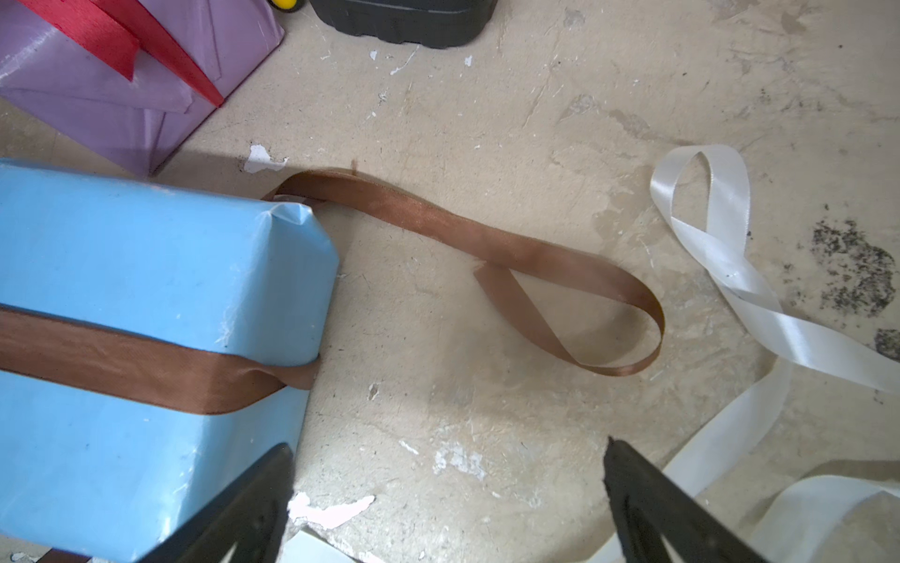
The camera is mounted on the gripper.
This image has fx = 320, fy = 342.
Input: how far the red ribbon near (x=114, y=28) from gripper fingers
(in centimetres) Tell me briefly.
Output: It's 25.3 cm.
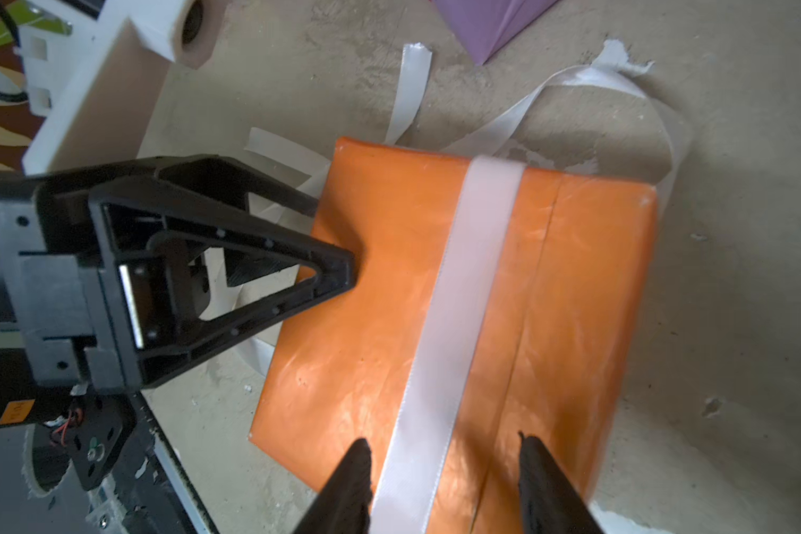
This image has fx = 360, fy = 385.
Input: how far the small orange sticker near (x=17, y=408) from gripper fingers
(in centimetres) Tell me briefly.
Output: It's 41.7 cm.
